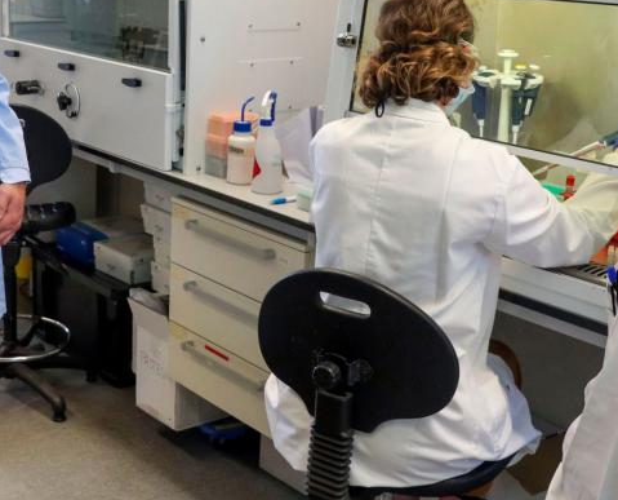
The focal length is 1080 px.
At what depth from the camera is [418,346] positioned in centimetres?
170

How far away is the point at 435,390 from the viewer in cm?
173

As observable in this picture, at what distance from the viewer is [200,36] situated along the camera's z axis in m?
2.86

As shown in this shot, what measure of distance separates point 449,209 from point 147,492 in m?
1.50

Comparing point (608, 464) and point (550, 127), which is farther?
point (550, 127)

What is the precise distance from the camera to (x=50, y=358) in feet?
11.6

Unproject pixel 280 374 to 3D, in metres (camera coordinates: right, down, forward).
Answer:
(-0.05, 0.21, 1.90)

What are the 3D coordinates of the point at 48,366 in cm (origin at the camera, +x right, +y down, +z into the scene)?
(-87, 39, 370)

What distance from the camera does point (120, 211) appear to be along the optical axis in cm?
409

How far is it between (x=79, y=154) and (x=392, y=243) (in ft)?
5.86

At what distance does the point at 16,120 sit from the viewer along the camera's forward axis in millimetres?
2402

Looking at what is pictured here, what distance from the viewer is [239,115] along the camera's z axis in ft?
9.62

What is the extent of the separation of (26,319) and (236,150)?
1606 mm

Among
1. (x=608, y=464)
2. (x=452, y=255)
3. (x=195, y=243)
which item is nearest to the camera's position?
(x=608, y=464)

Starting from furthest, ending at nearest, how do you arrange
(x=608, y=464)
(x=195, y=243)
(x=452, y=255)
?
(x=195, y=243) > (x=452, y=255) > (x=608, y=464)

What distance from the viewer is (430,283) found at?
1849mm

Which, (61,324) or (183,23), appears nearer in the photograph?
(183,23)

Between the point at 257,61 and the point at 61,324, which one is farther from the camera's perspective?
the point at 61,324

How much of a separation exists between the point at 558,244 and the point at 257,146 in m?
1.10

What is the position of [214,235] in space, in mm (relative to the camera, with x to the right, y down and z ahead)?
(-240, -37, 2791)

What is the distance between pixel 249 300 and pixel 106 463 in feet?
2.44

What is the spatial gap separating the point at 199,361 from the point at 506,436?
1198 mm

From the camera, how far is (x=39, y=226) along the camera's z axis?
3.36 meters
